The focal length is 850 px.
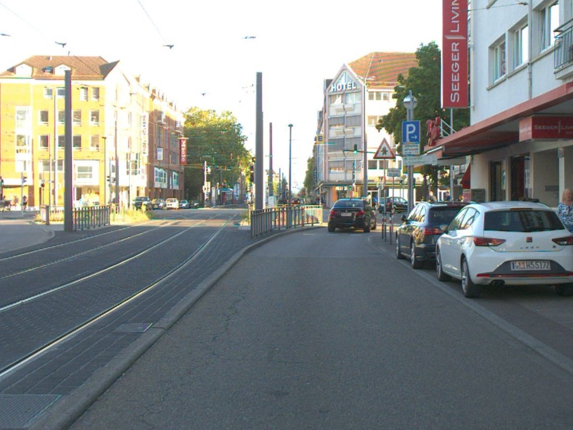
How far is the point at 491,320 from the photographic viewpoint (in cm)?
1092

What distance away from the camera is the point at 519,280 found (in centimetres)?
1263

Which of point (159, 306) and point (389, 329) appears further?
point (159, 306)

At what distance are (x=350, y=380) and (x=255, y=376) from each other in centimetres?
83

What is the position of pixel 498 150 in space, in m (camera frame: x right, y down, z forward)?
(7.35, -2.11, 29.06)

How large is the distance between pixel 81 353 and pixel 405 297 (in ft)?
21.5

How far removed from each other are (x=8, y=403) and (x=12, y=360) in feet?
5.51

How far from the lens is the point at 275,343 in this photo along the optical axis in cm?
908

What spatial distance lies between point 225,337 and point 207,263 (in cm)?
956

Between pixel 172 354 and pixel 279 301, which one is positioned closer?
pixel 172 354

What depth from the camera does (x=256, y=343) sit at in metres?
9.16

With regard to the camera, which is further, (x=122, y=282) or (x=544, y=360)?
(x=122, y=282)

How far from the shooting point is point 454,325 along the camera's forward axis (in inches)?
413

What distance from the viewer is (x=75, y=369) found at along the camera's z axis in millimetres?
7229

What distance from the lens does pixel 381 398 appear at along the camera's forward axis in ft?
21.5

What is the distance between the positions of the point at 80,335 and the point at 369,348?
3.05m

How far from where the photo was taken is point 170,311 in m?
11.1

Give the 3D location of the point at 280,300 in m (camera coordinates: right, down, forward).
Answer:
(-0.09, 1.23, 12.85)

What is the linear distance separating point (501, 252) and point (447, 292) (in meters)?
1.68

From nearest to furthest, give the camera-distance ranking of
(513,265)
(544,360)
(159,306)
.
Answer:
(544,360), (159,306), (513,265)

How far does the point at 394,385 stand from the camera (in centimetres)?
701

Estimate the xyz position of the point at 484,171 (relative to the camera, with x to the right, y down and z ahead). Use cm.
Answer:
(744, -154, 3160)

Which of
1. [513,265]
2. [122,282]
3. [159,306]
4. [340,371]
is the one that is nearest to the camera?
[340,371]
